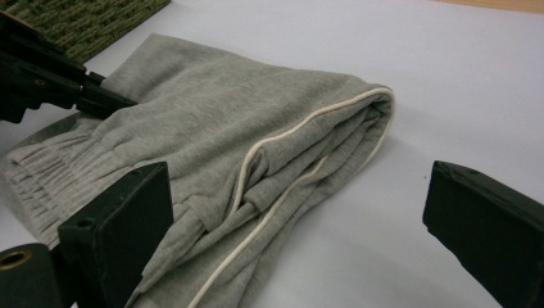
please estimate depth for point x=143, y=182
7.6 cm

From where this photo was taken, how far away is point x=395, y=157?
17.8 cm

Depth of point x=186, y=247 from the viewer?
13.7 cm

